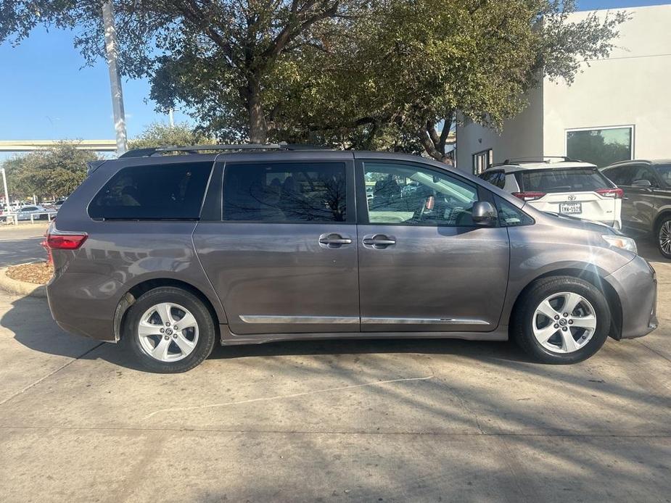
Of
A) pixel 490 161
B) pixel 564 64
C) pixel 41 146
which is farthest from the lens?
pixel 41 146

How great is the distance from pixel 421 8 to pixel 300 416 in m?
6.77

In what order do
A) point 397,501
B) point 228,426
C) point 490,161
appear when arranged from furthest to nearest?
point 490,161 > point 228,426 > point 397,501

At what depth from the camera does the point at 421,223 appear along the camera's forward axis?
421 cm

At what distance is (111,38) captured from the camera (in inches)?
317

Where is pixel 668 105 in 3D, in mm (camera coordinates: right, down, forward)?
(8339, -3661, 12742)

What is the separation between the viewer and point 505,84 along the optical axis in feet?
37.6

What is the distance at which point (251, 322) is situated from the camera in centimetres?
429

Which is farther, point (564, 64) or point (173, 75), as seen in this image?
point (564, 64)

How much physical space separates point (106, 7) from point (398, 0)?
4614 mm

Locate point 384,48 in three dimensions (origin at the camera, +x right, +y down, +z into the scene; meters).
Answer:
(0.83, -3.43, 8.58)

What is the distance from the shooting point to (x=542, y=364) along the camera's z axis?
4.32 m

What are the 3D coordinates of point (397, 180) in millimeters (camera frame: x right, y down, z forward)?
(531, -608, 4332)

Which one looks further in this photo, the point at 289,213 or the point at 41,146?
the point at 41,146

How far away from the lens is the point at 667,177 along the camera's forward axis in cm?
913

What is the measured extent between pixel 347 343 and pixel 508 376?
1573 millimetres

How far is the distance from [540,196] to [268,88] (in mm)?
4663

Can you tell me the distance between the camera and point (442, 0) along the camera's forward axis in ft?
25.0

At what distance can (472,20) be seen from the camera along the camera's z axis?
8758mm

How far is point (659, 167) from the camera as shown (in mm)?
9234

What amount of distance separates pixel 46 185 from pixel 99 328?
39721 mm

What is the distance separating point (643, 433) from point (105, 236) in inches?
165

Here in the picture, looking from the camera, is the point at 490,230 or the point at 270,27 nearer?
the point at 490,230
